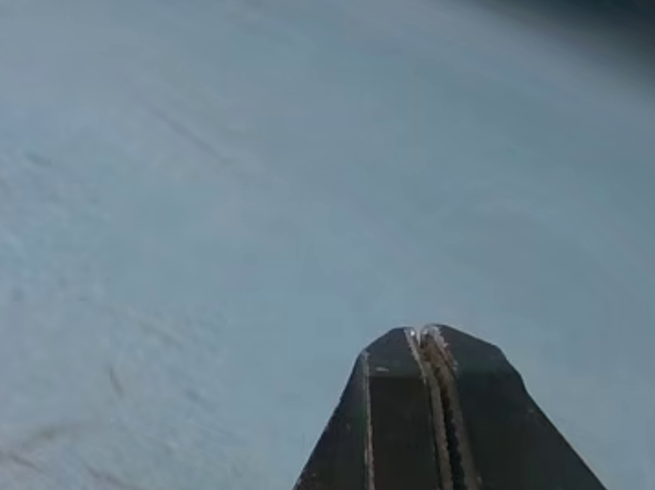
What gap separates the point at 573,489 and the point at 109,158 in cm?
21.5

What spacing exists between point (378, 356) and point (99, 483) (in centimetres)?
11.7

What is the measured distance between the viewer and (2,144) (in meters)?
0.245

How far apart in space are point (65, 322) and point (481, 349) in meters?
0.149

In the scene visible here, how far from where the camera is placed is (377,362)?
0.271 feet

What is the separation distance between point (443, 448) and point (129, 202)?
7.41 inches

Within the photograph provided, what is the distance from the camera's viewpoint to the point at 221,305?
0.716 ft

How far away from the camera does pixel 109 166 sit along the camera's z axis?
0.815 ft

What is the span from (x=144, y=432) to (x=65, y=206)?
0.278 feet

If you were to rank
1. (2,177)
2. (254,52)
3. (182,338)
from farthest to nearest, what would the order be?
1. (254,52)
2. (2,177)
3. (182,338)

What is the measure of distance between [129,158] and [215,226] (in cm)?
4.2

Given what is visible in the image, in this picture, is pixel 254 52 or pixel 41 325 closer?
pixel 41 325

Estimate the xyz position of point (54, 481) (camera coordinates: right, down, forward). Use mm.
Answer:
(-65, 57, 171)

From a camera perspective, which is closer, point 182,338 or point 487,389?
point 487,389

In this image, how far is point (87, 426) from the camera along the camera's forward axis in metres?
0.183

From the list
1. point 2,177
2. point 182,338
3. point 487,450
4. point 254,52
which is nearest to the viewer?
point 487,450

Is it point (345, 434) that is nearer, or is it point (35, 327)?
point (345, 434)

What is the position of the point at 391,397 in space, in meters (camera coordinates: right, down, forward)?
(0.007, 0.016, 0.075)

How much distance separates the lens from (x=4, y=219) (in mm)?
223

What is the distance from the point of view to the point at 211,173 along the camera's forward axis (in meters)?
0.256

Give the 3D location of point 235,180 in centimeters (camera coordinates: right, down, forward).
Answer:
(-3.2, -2.2, 25.6)

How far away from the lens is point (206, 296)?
219 millimetres

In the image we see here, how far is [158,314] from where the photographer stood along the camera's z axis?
0.694 feet
